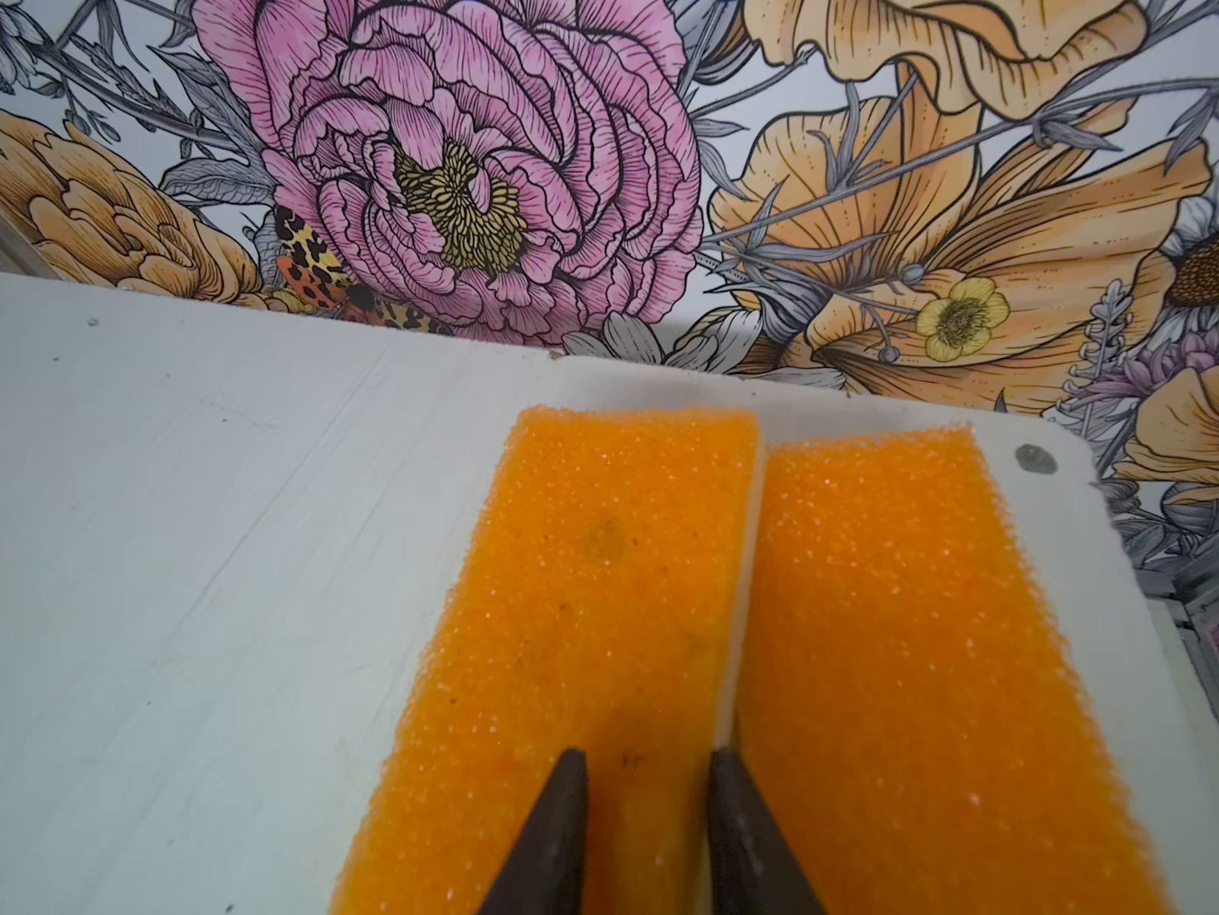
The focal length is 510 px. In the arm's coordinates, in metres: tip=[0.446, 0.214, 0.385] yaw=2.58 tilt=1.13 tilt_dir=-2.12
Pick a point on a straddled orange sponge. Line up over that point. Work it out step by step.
Straddled orange sponge: pixel (926, 757)
Going straight down, the gripper lands at: (639, 778)
Offset right in the picture ≈ 0.056 m
Offset up in the picture ≈ 0.003 m
Picture right, in the arm's axes = (cos(yaw), sin(yaw)) = (cos(2.58), sin(2.58)) = (-0.846, 0.533)
Picture up, in the arm's axes = (-sin(yaw), cos(yaw)) = (-0.533, -0.846)
Move = offset right × picture right + offset up × picture up = 0.056 × (-0.846, 0.533) + 0.003 × (-0.533, -0.846) = (-0.049, 0.027) m
Goal = tip + move = (0.446, 0.214) + (-0.049, 0.027) = (0.397, 0.241) m
Distance to move = √((-0.049)² + 0.027²) = 0.056 m
Already lined up (within 0.02 m)? 0.056 ≥ 0.02, so no
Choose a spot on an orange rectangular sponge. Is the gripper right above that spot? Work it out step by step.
Orange rectangular sponge: pixel (580, 643)
Going straight down, the gripper lands at: (639, 778)
Offset right in the picture ≈ -0.014 m
Offset up in the picture ≈ 0.026 m
Picture right, in the arm's axes = (cos(yaw), sin(yaw)) = (cos(2.58), sin(2.58)) = (-0.846, 0.533)
Picture up, in the arm's axes = (-sin(yaw), cos(yaw)) = (-0.533, -0.846)
Move = offset right × picture right + offset up × picture up = -0.014 × (-0.846, 0.533) + 0.026 × (-0.533, -0.846) = (-0.002, -0.029) m
Goal = tip + move = (0.446, 0.214) + (-0.002, -0.029) = (0.444, 0.185) m
Distance to move = √((-0.002)² + (-0.029)²) = 0.029 m
Lined up (within 0.02 m)? 0.029 ≥ 0.02, so no
